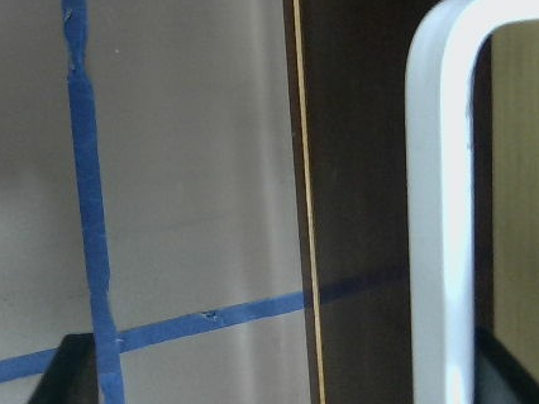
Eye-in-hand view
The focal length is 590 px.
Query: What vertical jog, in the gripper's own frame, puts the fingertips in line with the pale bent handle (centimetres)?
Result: 8.2 up
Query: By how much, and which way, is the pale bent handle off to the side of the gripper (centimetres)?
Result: 3.6 right
